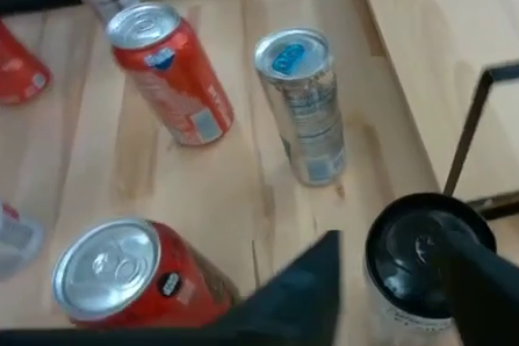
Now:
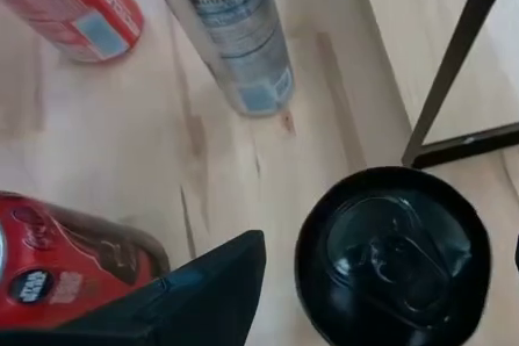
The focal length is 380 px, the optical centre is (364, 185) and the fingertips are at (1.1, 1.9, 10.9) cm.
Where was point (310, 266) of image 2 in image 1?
[376, 254]
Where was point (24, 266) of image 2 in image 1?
[168, 269]
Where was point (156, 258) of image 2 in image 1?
[231, 292]
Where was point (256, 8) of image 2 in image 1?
[326, 104]
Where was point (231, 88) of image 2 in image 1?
[300, 161]
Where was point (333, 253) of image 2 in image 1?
[390, 247]
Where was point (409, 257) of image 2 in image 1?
[439, 250]
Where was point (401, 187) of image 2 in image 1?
[436, 209]
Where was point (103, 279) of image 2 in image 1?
[205, 293]
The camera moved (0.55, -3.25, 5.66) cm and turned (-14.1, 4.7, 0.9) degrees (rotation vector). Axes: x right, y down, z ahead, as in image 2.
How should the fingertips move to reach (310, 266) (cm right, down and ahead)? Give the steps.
In image 1: (376, 254)
Lens distortion: small
With the camera's turn undone = (376, 254) rotated by (14.1, -4.7, -0.9) degrees = (345, 160)
Disparity in y = 160 − 266 = -106 px
Pixels from centre = 160 − 185 = -25 px
Depth = (focal length × move down − pixels from centre × move ahead) / disparity = (380 × (-3.25) − (-25) × 5.66) / (-106) = (-1235 − (-141.5)) / (-106) = -1093.5 / (-106) = 10.3 cm
Right of the camera = (x − centre x) × depth / focal length = (310 − 364) × 10.3 / 380 = -1.5 cm
Down from the camera = (y − centre y) × depth / focal length = (266 − 185) × 10.3 / 380 = 2.2 cm
From the fingertips = (right, down, depth) − fingertips = (-1.5, 2.2, 10.3) − (1.1, 1.9, 10.9) = (-2.6, 0.3, -0.6) cm
Between the fingers? maybe
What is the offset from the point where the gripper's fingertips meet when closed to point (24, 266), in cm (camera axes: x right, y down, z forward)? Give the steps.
In image 1: (168, 269)
Lens distortion: small
With the camera's turn undone = (168, 269) rotated by (14.1, -4.7, -0.9) degrees = (133, 179)
Disparity in x = 133 − 24 = 109 px
Pixels from centre = 133 − 364 = -231 px
Depth = (focal length × move right − pixels from centre × move ahead) / disparity = (380 × 0.55 − (-231) × 5.66) / 109 = (209 − (-1307.46)) / 109 = 1516.46 / 109 = 13.9 cm
Right of the camera ≈ -12.6 cm
Down from the camera ≈ 3.0 cm
From the fingertips = (right, down, depth) − fingertips = (-12.6, 3.0, 13.9) − (1.1, 1.9, 10.9) = (-13.7, 1.1, 3.0) cm
Between the fingers? no
